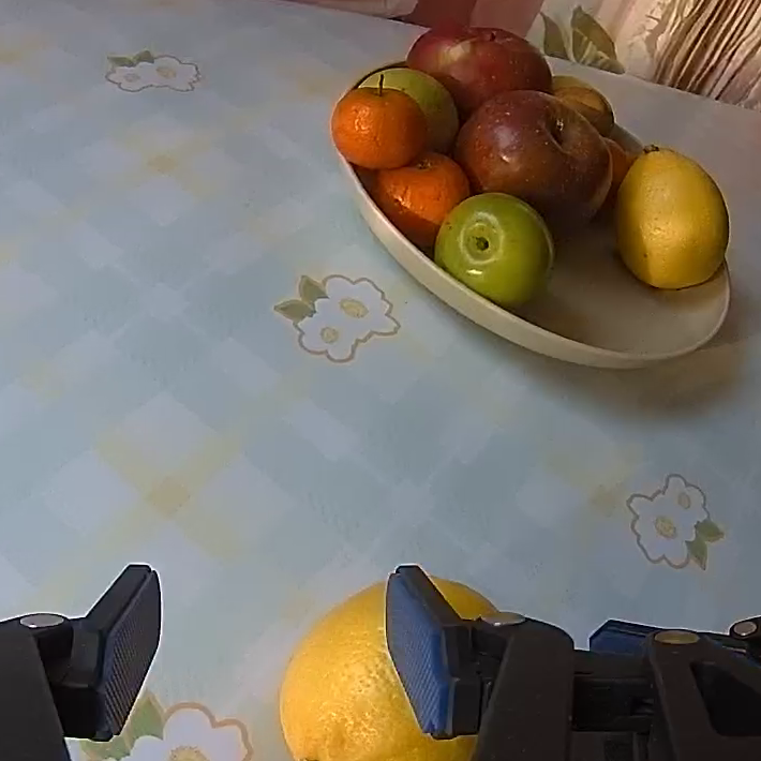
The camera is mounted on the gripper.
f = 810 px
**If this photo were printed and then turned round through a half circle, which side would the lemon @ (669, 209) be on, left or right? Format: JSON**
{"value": "left"}

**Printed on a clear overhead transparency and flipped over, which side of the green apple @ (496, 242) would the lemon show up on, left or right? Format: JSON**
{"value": "left"}

